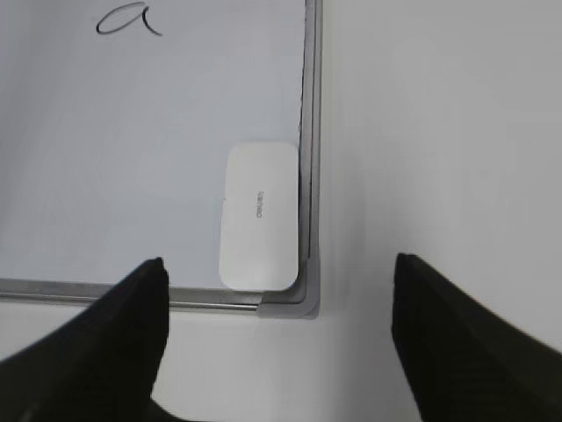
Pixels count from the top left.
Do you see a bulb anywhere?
no
